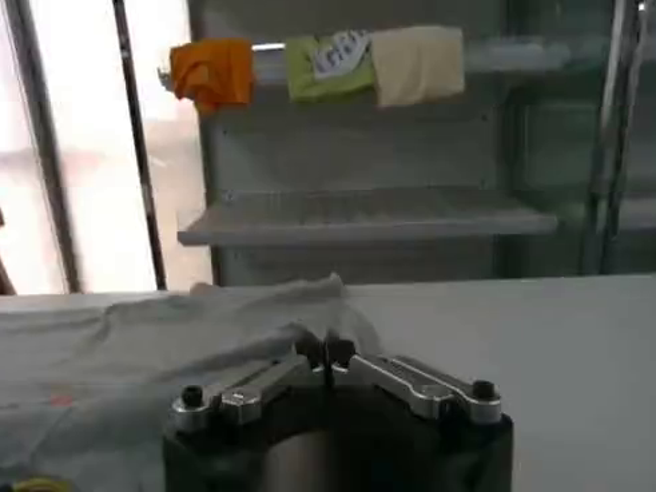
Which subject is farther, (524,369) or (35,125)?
(35,125)

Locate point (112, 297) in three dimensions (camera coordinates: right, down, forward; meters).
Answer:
(-0.255, 0.061, 0.513)

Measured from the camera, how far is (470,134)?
1345 mm

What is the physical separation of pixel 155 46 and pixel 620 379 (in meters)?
1.623

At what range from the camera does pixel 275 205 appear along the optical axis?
1271mm

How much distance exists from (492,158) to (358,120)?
0.421m

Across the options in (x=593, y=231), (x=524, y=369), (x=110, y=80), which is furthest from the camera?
(x=110, y=80)

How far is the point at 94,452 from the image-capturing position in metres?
0.260

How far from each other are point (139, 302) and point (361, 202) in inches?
33.55

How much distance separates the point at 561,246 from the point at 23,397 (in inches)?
44.36

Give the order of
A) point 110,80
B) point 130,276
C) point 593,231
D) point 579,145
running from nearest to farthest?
point 593,231 < point 579,145 < point 110,80 < point 130,276

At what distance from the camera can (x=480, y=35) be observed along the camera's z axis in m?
1.297

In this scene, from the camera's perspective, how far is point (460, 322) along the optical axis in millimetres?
415

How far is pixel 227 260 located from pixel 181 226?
0.385 meters

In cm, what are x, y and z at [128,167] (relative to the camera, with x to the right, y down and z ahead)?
(-74.6, -29.2, 163.0)

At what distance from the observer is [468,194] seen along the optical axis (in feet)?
4.232

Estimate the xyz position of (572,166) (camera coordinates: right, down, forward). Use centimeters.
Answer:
(60.1, -19.5, 110.7)

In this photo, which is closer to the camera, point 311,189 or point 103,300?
point 103,300

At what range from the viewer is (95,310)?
472 millimetres

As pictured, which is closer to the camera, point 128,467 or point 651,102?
point 128,467

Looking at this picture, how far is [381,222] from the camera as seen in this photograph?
1054 millimetres

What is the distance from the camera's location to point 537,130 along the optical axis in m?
1.274

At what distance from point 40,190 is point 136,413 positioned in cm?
178.0
